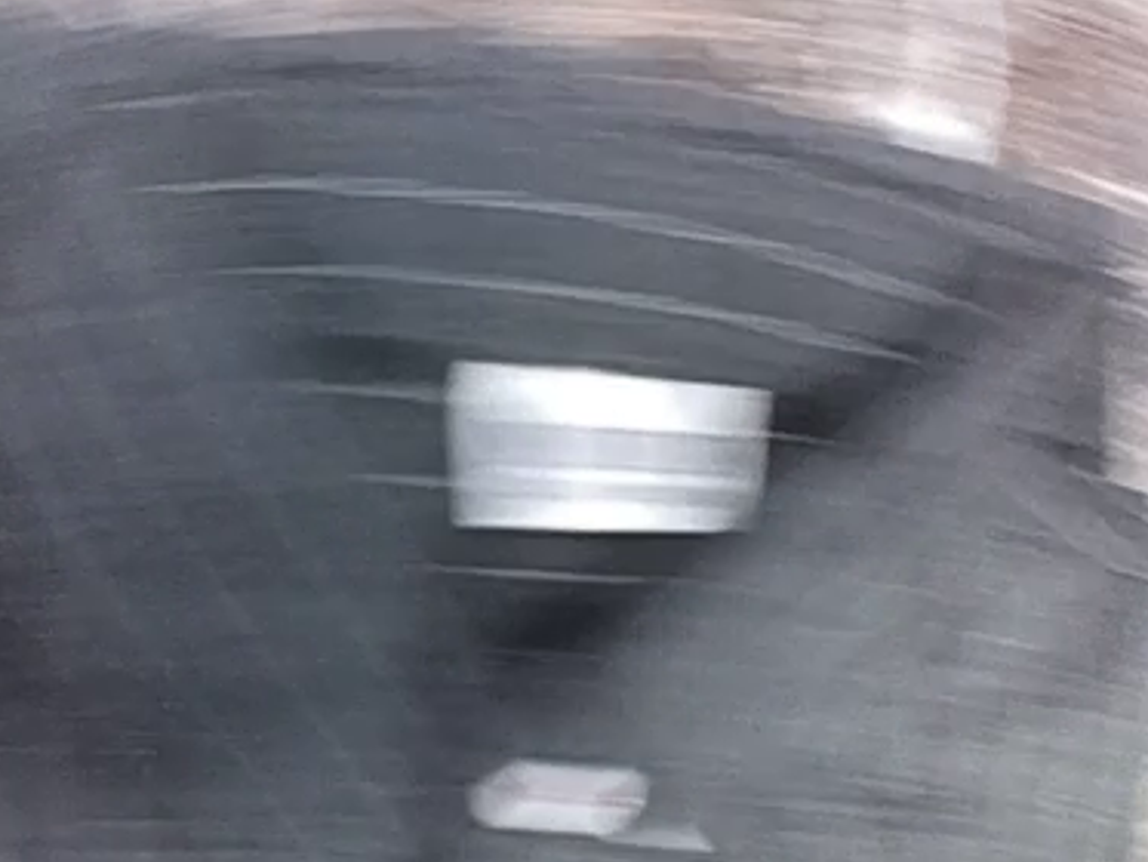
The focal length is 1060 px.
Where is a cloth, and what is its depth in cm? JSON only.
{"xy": [90, 669], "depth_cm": 14.8}
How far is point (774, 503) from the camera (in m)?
0.191
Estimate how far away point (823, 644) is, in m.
0.196
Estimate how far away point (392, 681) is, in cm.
16.6
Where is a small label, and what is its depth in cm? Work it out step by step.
Pixel: (555, 447)
Endpoints: (601, 532), (609, 372)
Span in pixels = √((609 − 601)² + (532 − 372)²) = 160 px
True span ≈ 2.7 cm
Distance = focal length × true span / span in pixels = 1060 × 2.7 / 160 = 17.9 cm
